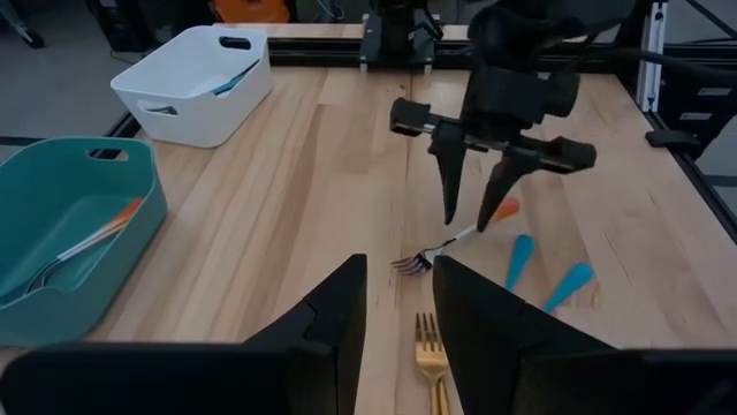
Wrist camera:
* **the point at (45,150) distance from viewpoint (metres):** 0.385
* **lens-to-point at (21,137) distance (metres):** 1.981
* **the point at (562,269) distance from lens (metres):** 0.359
